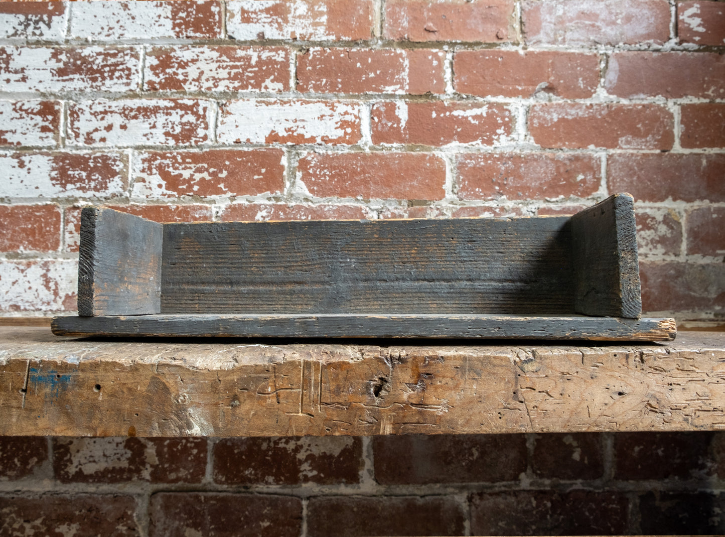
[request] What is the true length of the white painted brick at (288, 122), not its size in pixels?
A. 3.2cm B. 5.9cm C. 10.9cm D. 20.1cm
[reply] D.
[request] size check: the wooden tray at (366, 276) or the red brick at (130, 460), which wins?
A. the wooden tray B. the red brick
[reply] A.
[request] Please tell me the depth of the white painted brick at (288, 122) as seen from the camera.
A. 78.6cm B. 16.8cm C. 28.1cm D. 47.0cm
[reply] A.
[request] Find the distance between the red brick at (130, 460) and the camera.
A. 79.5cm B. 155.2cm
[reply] A.
